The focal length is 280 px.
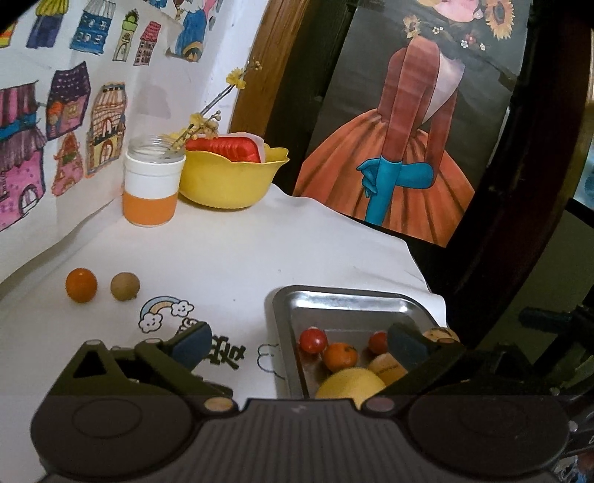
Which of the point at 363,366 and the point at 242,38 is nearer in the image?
the point at 363,366

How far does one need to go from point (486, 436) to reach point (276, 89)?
58.5 cm

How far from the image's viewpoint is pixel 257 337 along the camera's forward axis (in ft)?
0.789

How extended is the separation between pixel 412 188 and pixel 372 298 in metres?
0.614

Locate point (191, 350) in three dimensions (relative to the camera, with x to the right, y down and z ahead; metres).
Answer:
(-0.050, 0.042, 0.115)

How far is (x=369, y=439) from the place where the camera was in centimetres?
4.4

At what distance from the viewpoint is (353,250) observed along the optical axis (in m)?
0.454

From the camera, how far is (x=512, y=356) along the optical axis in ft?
0.241

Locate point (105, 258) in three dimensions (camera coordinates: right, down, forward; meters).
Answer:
(-0.213, 0.000, 0.250)

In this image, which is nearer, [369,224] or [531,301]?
[531,301]

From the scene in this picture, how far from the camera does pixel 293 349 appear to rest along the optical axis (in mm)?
227

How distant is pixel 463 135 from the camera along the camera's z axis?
70.4 cm

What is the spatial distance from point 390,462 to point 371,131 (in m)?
0.810

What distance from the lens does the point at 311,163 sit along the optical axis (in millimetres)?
771

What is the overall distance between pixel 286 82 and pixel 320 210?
0.317 metres

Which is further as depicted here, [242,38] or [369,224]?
[369,224]

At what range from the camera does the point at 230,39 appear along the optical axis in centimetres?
42.0

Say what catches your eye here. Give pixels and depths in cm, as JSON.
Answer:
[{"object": "white-and-orange jar", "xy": [151, 186], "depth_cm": 29.5}, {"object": "yellow bowl", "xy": [230, 182], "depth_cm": 37.5}, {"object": "painted panel", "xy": [400, 149], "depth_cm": 74.0}, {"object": "metal tray", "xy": [345, 301], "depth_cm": 31.1}, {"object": "lemon", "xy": [350, 385], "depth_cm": 16.3}, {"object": "orange ball-like fruit", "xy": [81, 285], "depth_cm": 18.6}]
